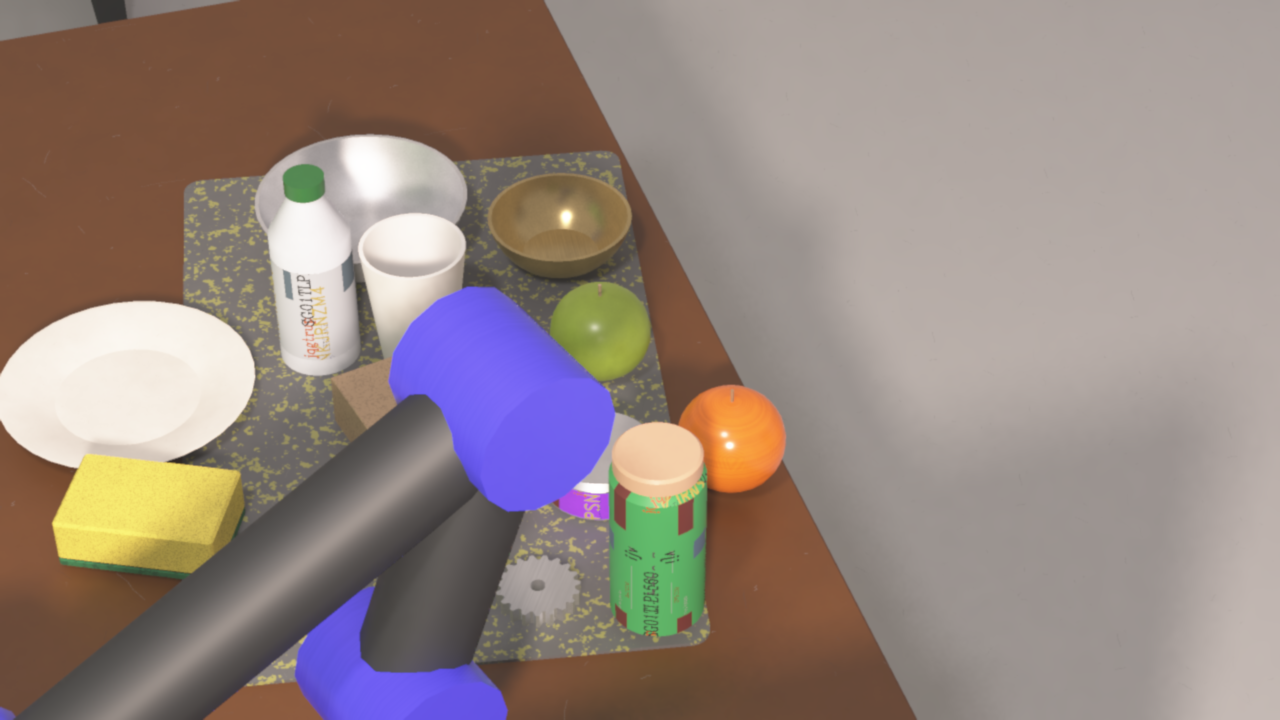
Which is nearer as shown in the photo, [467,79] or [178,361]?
[178,361]

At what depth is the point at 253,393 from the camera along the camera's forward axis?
205.0 cm

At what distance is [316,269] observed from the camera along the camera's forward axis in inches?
78.74

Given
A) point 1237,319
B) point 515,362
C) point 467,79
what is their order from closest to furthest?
point 515,362, point 467,79, point 1237,319

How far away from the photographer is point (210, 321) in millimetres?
2088

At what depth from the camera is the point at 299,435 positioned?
2.02m

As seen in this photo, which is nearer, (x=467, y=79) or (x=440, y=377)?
(x=440, y=377)

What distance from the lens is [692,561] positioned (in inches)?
71.65

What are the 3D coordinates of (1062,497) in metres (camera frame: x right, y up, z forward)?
(0.466, -0.152, 3.037)

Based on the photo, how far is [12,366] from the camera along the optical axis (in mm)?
2049

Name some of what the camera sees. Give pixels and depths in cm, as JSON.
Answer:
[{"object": "cup", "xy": [409, 270], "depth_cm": 207.1}, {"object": "bowl", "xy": [559, 223], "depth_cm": 219.4}]

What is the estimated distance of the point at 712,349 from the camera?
2.09 m

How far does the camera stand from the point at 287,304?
79.83 inches

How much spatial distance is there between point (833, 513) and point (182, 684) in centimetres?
160.5

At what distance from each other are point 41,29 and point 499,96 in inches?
62.00

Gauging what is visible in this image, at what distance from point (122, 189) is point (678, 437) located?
0.66 meters

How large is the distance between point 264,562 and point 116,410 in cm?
58.5

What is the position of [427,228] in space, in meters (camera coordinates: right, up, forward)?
(-0.158, 0.098, 2.050)
